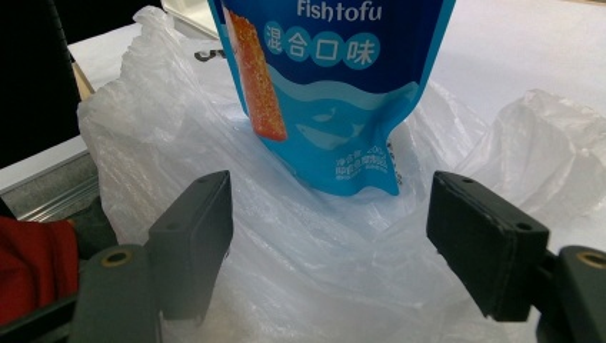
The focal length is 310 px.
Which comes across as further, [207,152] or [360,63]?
[207,152]

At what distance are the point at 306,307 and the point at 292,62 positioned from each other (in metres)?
0.125

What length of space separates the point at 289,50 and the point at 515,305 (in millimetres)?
132

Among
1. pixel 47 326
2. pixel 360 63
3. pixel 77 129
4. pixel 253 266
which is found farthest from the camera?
pixel 77 129

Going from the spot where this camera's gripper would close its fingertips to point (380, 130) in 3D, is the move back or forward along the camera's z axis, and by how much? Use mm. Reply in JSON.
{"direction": "forward", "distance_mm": 56}

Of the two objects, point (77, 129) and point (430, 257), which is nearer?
point (430, 257)

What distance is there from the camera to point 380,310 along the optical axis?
0.155 m

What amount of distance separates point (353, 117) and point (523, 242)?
0.104 meters

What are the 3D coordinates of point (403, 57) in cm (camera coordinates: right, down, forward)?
(4.4, -4.9, 13.4)

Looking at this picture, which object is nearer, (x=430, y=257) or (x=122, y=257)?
(x=122, y=257)

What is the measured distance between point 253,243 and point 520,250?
0.144m

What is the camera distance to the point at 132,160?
21.5cm

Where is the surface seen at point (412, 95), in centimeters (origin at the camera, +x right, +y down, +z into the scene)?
(5.2, -3.6, 14.8)

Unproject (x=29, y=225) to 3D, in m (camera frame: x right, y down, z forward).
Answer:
(-0.283, 0.056, 0.319)

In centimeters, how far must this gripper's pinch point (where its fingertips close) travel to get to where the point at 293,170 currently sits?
10.7

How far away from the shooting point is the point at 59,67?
114.9cm

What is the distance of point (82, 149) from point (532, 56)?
1.649 m

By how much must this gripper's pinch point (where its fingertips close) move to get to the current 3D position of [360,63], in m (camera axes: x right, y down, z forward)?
(0.017, -0.054, 0.026)

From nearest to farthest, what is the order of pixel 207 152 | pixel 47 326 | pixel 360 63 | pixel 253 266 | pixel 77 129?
pixel 47 326, pixel 360 63, pixel 253 266, pixel 207 152, pixel 77 129

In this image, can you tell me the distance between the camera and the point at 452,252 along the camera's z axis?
0.090m

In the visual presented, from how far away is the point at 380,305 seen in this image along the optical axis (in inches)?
6.19

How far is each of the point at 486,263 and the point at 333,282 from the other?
4.11 inches

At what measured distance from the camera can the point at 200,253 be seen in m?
0.079

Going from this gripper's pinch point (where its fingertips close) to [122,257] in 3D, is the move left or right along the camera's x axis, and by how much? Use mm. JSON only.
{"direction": "left", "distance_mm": 48}

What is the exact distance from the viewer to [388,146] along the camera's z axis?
7.06 inches

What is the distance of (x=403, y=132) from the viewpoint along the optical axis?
227 mm

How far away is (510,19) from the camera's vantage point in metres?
0.356
